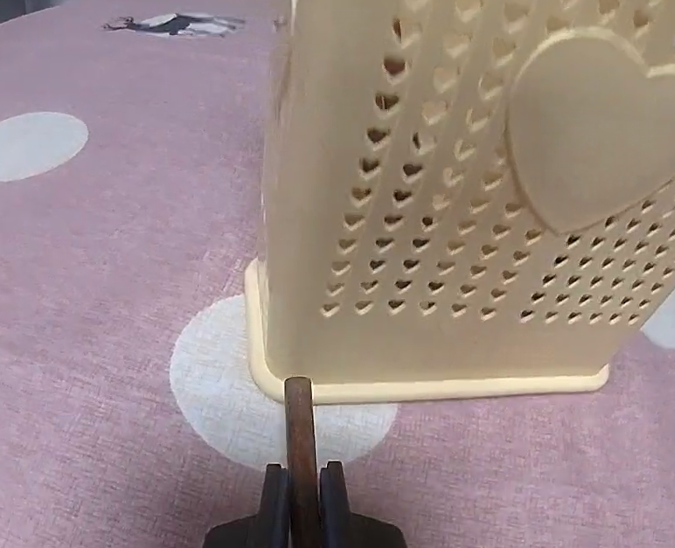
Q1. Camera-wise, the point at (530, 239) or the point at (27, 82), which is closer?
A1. point at (530, 239)

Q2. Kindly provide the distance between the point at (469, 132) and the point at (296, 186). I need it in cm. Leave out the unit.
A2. 3.5

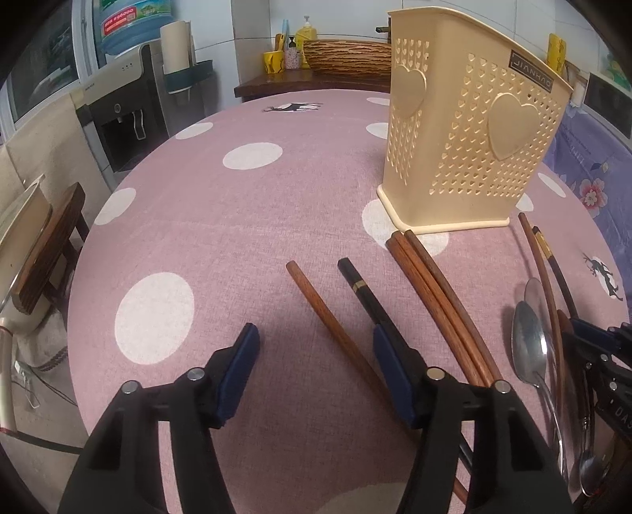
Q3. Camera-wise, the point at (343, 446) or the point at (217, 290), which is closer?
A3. point at (343, 446)

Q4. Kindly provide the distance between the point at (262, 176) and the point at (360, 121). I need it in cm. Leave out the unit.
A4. 20.6

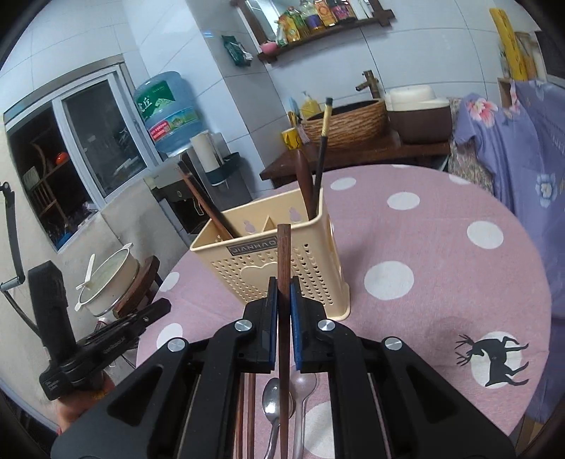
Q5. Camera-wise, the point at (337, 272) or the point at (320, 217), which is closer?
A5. point at (320, 217)

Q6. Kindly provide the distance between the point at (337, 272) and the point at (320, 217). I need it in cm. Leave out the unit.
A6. 7.5

